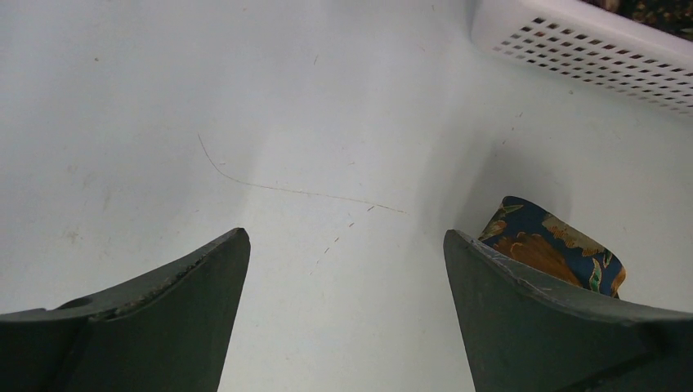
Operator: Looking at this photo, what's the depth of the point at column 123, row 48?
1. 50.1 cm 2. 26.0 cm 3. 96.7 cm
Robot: 2
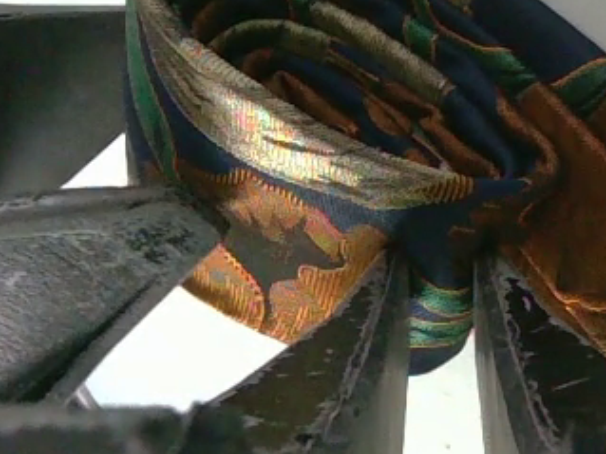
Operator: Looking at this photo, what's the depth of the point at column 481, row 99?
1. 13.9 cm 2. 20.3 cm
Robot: 1
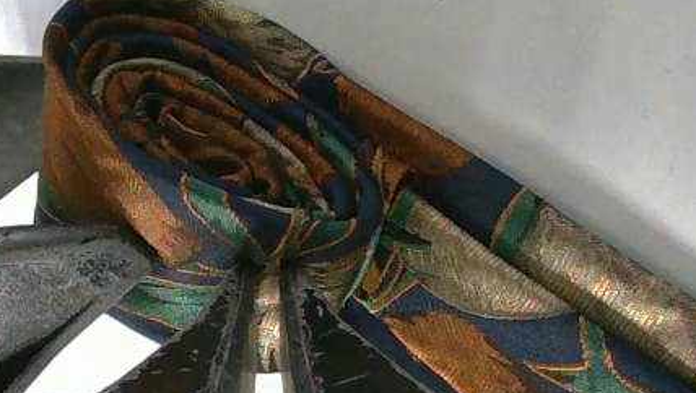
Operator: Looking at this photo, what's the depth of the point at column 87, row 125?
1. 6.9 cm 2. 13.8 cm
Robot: 2
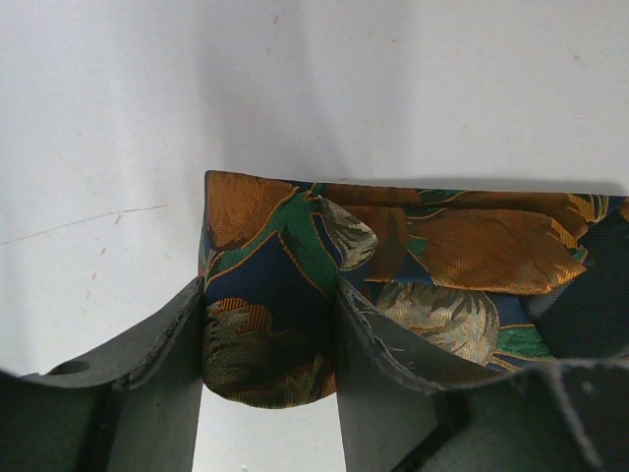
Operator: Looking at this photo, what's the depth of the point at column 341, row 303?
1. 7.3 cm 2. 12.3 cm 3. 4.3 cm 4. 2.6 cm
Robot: 2
